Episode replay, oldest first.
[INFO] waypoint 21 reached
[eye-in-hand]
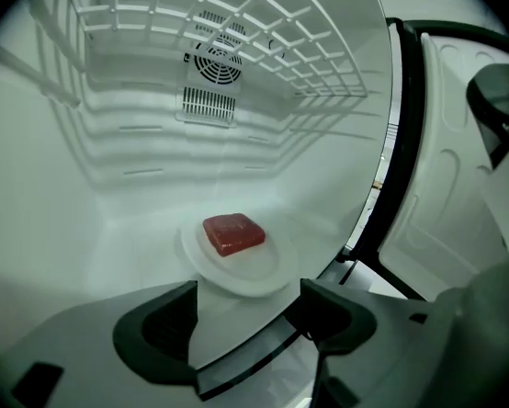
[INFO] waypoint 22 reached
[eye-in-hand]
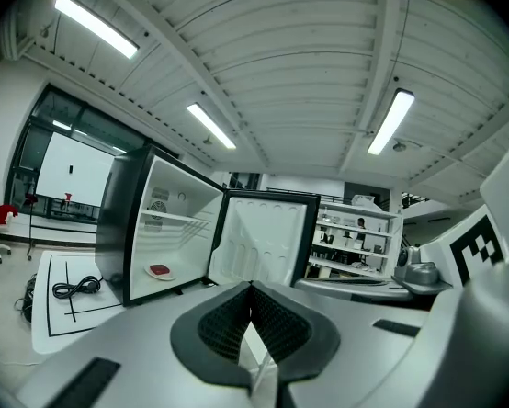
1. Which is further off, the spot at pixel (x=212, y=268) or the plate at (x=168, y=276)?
The spot at pixel (x=212, y=268)
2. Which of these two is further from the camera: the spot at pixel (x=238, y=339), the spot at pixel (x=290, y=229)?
The spot at pixel (x=290, y=229)
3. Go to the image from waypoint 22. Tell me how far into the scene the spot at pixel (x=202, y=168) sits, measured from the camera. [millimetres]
4132 mm
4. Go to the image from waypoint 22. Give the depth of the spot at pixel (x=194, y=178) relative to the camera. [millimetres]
480 mm
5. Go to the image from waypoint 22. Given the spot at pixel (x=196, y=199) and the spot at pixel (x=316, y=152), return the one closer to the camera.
The spot at pixel (x=196, y=199)
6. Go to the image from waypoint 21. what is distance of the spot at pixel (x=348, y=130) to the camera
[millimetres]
201 mm
